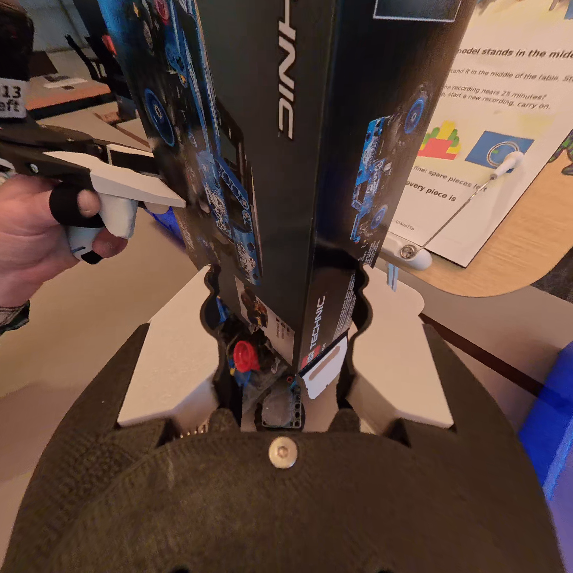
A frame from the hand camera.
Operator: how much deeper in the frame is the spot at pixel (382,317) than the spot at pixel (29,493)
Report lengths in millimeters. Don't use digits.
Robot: Forty-four millimetres.
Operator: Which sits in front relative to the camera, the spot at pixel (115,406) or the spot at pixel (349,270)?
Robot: The spot at pixel (115,406).
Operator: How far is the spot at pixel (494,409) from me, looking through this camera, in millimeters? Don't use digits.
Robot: Sixty-two millimetres.
